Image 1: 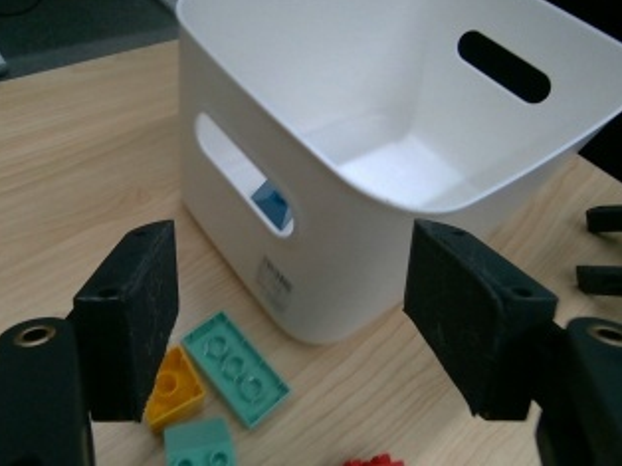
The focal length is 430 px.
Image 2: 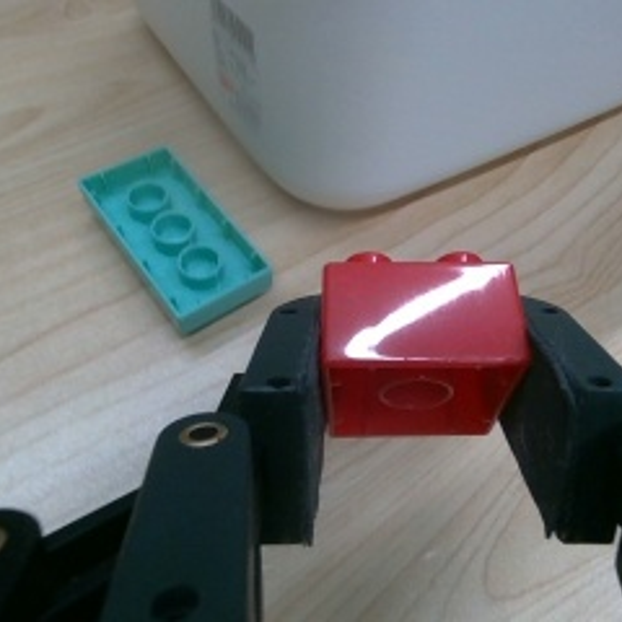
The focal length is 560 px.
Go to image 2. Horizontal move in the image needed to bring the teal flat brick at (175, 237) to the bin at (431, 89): right.
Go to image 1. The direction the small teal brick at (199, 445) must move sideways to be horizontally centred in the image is right.
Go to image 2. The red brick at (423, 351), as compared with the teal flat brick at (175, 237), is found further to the right in the image.
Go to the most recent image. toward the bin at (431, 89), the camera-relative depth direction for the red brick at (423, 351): farther
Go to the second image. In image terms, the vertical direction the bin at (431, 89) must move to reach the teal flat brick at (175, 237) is down.
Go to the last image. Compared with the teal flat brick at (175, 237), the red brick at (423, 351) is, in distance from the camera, closer.
